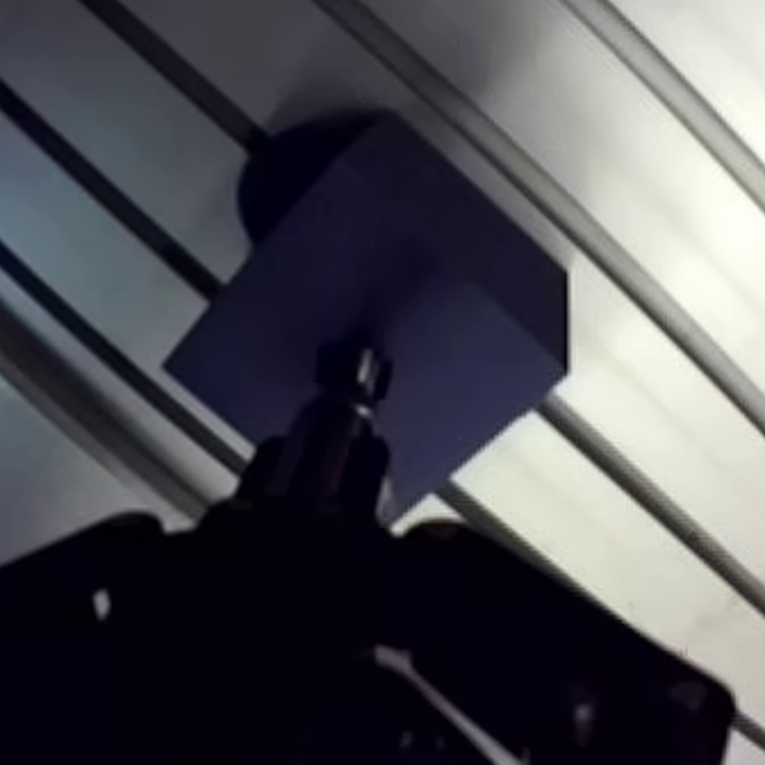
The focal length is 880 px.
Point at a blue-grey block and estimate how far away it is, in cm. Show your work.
Position in the image: (395, 260)
Edges: (271, 234), (497, 432)
Apparent span = √((497 − 271)² + (432 − 234)²) = 300 px
Real span ≈ 7.3 cm
Depth = focal length × real span ÷ apparent span = 880 × 7.3 ÷ 300 = 21.4 cm
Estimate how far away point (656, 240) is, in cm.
26.3
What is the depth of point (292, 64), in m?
0.25
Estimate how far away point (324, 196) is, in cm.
19.4
